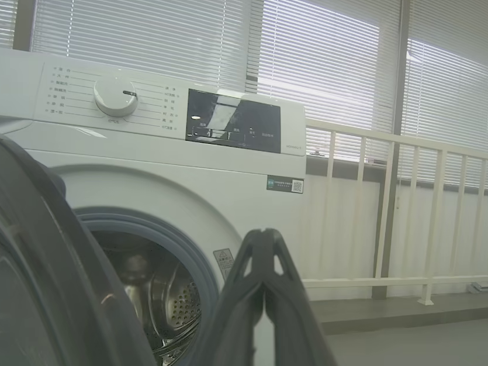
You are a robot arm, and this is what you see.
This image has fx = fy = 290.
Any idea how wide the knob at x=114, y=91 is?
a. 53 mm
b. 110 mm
a. 53 mm
